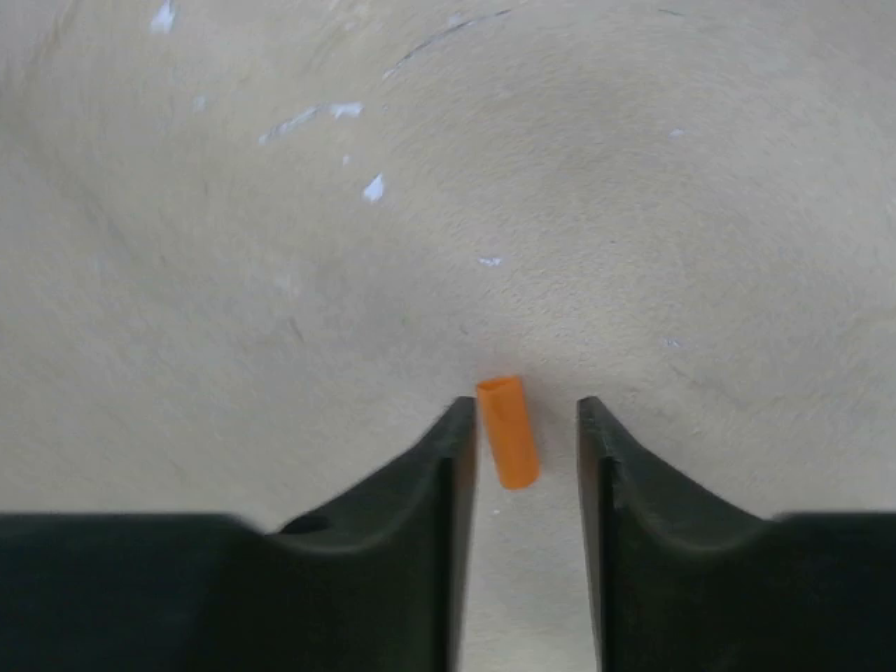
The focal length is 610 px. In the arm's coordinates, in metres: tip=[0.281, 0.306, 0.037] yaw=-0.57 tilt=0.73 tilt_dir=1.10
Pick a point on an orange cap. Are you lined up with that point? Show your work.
Orange cap: pixel (499, 392)
Going straight down, the gripper lands at: (535, 385)
Error right in the picture ≈ -0.010 m
Error up in the picture ≈ -0.001 m
Picture right, in the arm's axes = (cos(yaw), sin(yaw)) = (cos(-0.57), sin(-0.57)) = (0.842, -0.540)
Picture up, in the arm's axes = (-sin(yaw), cos(yaw)) = (0.540, 0.842)
Move = error right × picture right + error up × picture up = -0.010 × (0.842, -0.540) + (-0.001) × (0.540, 0.842) = (-0.009, 0.005) m
Target = tip + move = (0.281, 0.306) + (-0.009, 0.005) = (0.272, 0.311) m
Length of the move = √((-0.009)² + 0.005²) = 0.010 m
Lined up (within 0.02 m)? 0.010 < 0.02, so yes
